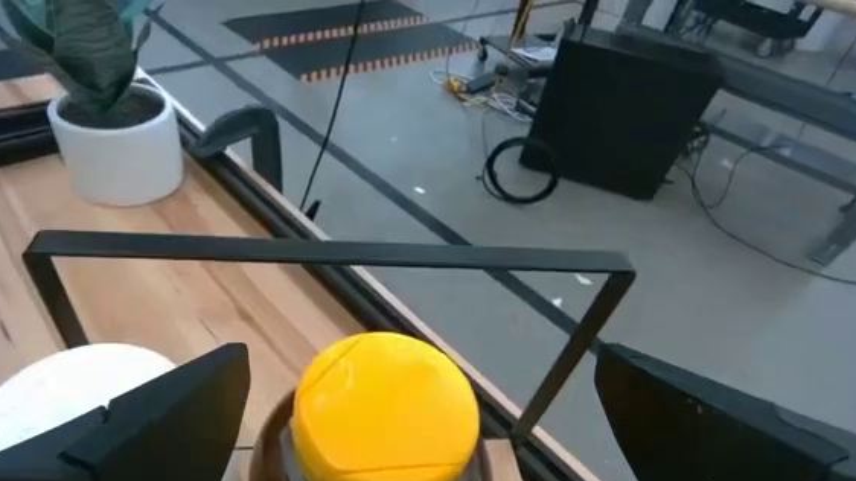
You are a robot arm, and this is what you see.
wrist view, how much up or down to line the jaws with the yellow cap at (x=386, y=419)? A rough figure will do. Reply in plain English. You need 2cm down.
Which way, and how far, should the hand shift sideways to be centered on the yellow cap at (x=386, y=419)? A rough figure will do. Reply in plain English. 1cm left, roughly.
